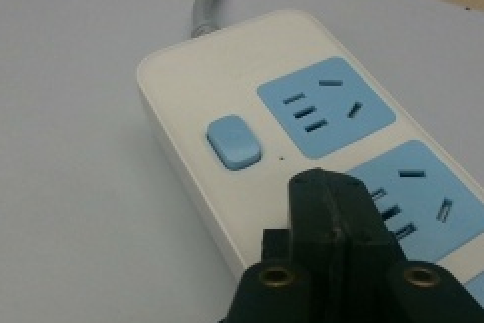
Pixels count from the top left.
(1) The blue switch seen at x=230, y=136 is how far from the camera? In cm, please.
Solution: 12.6 cm.
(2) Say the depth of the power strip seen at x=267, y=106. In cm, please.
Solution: 13.6 cm.
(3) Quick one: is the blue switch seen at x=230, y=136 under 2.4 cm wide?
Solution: Yes.
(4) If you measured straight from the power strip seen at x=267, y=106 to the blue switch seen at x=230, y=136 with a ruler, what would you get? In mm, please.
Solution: 18 mm.
